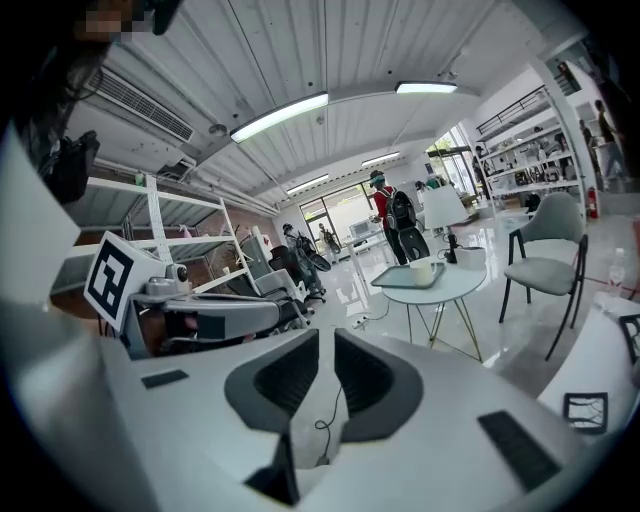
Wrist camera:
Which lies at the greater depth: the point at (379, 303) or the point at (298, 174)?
the point at (298, 174)
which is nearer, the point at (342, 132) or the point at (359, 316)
the point at (359, 316)
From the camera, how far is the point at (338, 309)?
2.08m
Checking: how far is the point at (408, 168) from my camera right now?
4.21m
